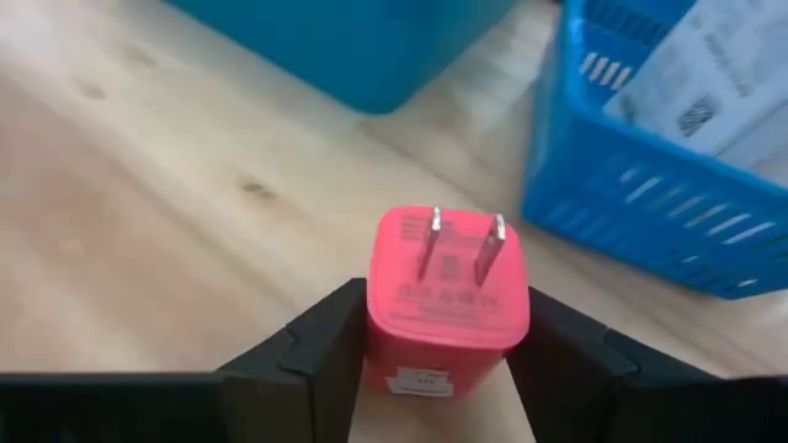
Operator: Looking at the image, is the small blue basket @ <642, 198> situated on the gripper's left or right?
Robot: Right.
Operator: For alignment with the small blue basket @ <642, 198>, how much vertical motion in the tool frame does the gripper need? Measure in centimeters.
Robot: Up 2.0 cm.
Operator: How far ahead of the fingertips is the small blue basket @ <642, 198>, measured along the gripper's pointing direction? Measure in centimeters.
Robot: Approx. 2.4 cm.
